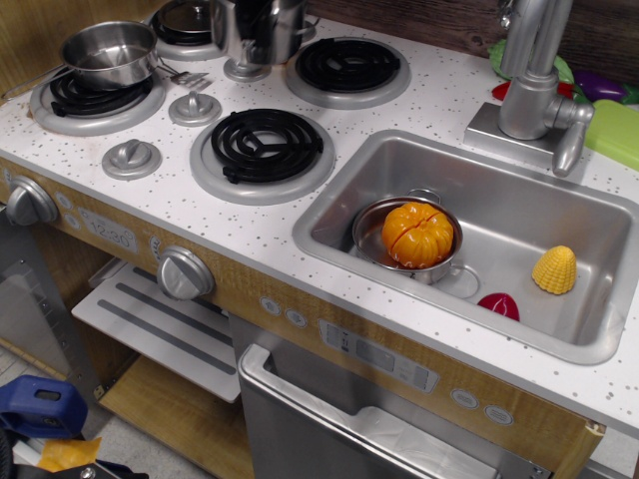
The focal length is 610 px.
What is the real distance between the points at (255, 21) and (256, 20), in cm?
0.1
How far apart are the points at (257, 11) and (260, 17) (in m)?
0.008
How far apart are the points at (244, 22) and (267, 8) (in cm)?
2.3
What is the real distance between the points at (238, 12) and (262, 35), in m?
0.028
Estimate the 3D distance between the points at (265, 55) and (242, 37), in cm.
5.8
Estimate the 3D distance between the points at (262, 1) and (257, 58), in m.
0.062
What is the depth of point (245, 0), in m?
0.482
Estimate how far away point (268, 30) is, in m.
0.537
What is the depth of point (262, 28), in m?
0.498
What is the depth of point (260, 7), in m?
0.486
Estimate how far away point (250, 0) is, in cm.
48.2
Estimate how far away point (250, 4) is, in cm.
48.6
